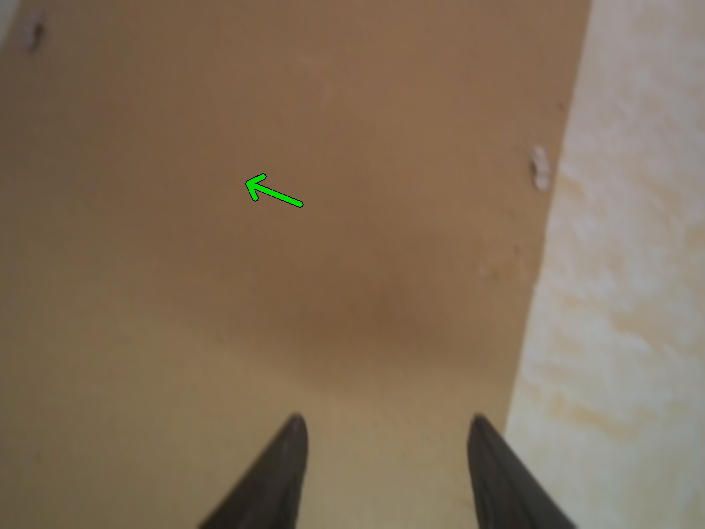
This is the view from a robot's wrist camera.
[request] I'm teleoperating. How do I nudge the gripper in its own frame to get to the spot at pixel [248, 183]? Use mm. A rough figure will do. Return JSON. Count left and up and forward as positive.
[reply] {"left_mm": 71, "up_mm": 53, "forward_mm": 99}
